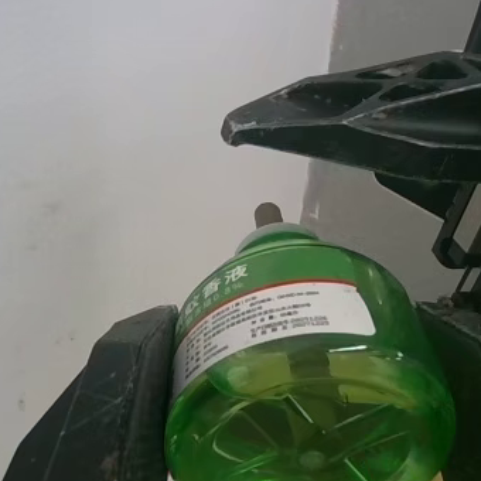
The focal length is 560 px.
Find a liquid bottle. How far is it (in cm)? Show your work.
Position in the image: (302, 391)
Endpoints: (173, 367), (449, 394)
Size in the image = √((449 − 173)² + (394 − 367)²) = 277 px
Physical size ≈ 3.7 cm
Depth = focal length × physical size / size in the image = 560 × 3.7 / 277 = 7.5 cm
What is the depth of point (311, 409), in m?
0.072
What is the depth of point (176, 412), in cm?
7.4
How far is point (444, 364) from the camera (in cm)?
8.1
